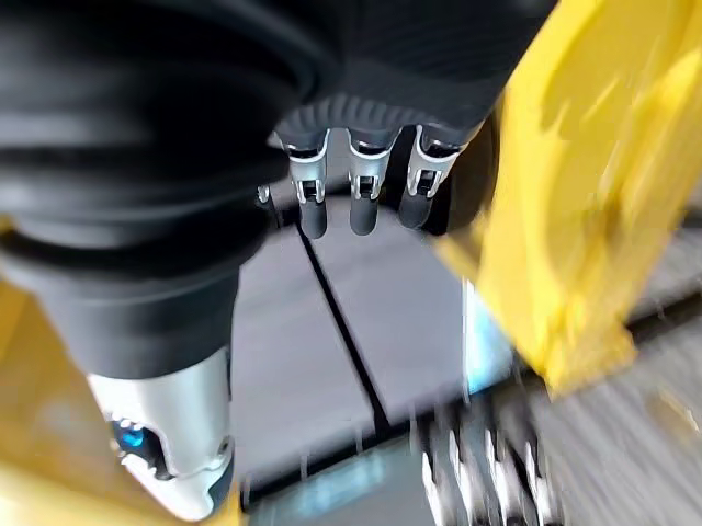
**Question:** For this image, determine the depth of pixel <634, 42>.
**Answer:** 6.2 inches.

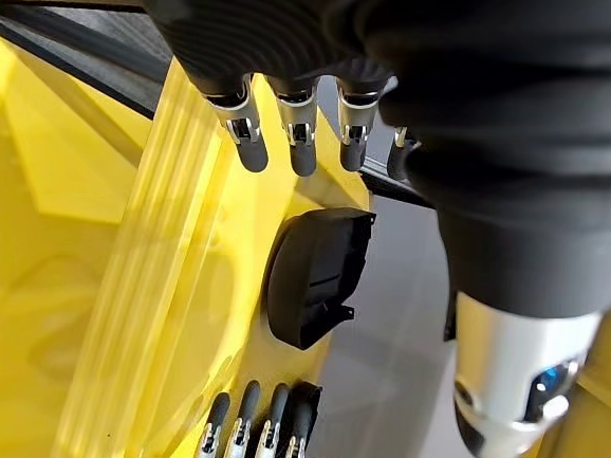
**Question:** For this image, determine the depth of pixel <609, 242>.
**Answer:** 1.9 inches.

